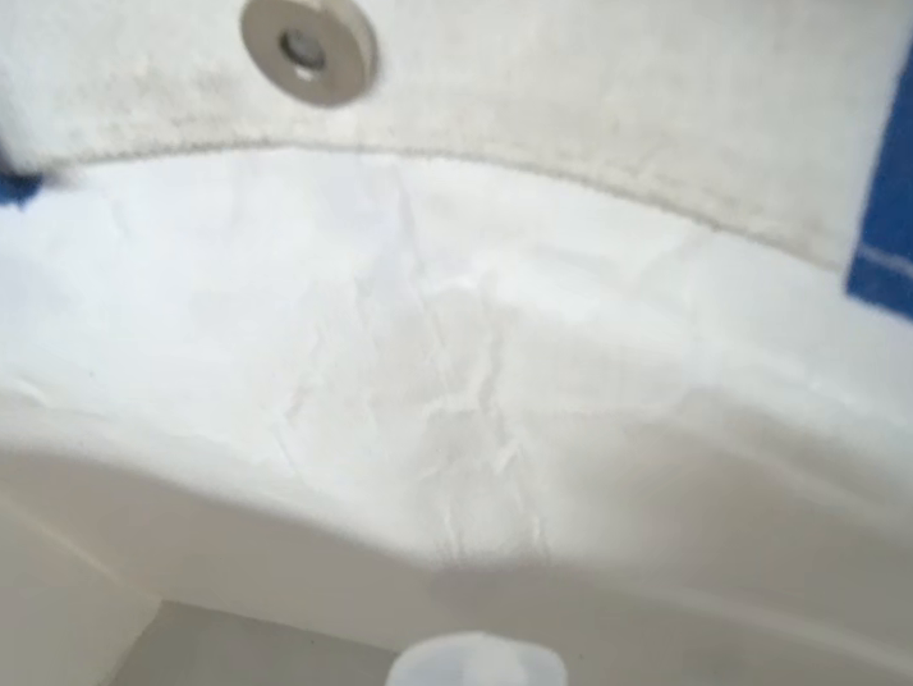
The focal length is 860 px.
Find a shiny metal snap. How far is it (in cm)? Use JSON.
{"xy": [302, 24], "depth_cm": 9.0}
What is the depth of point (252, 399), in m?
0.153
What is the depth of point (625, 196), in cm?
9.3
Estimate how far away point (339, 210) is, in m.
0.113
